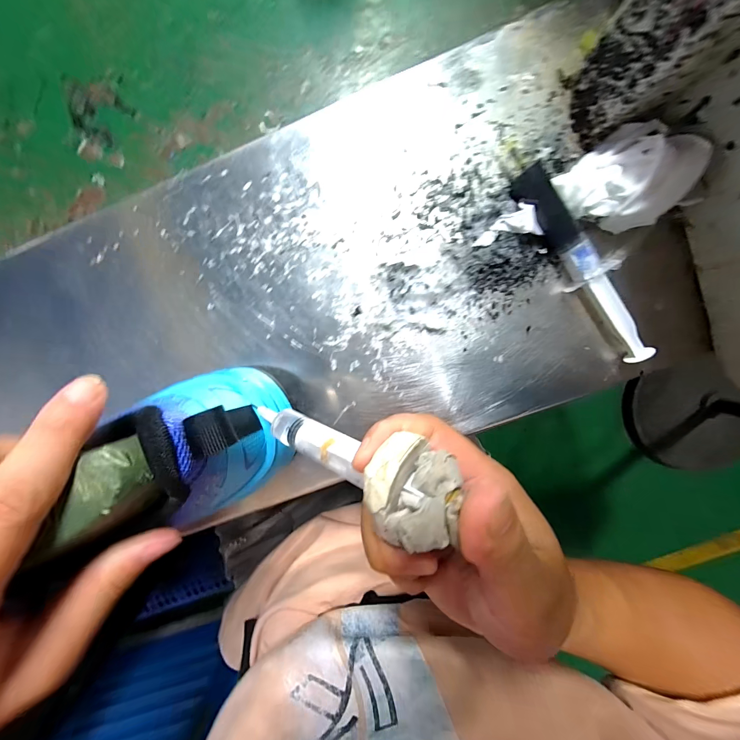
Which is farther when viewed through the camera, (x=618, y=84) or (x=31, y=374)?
(x=31, y=374)

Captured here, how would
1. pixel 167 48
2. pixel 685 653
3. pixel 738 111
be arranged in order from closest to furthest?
1. pixel 738 111
2. pixel 685 653
3. pixel 167 48

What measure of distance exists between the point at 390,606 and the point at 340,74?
1.300 ft

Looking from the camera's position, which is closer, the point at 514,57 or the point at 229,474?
the point at 229,474

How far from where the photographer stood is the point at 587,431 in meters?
0.87

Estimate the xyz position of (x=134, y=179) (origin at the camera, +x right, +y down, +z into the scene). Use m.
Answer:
(-0.176, -0.143, 0.235)

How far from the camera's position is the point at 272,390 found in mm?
198

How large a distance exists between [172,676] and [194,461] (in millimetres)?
1197

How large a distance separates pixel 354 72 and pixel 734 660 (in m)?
0.45

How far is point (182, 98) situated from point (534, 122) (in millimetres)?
244

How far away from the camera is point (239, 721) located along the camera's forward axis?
220 millimetres

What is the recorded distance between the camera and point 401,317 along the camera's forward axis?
211mm

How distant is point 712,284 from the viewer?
0.630 ft

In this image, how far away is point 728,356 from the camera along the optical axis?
19.8 cm

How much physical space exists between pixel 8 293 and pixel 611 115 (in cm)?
40.3

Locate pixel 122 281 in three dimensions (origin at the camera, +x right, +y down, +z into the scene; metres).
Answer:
(-0.172, -0.061, 0.219)

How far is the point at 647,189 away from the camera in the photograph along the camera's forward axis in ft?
0.55

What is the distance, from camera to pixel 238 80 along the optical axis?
22.4 cm

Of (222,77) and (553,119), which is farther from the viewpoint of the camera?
(222,77)

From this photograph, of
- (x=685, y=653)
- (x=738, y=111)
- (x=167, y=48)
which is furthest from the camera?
(x=167, y=48)

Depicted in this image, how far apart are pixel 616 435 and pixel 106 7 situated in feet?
3.87

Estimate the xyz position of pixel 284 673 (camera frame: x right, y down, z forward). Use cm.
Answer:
(-6.2, 22.0, 22.8)

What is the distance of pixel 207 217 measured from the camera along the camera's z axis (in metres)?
0.21
